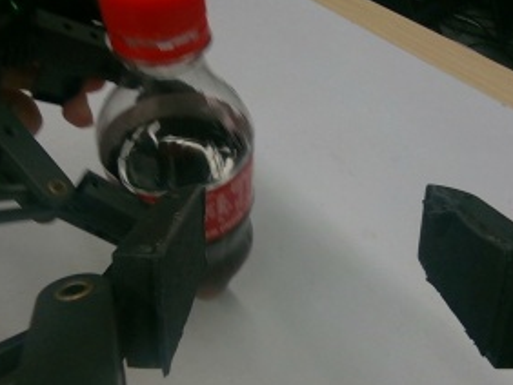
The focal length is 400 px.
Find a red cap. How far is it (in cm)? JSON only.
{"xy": [151, 0], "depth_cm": 11.0}
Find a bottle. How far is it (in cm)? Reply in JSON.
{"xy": [175, 131], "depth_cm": 14.5}
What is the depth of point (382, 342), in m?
0.238
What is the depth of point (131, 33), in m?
0.115
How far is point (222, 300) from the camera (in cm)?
25.1
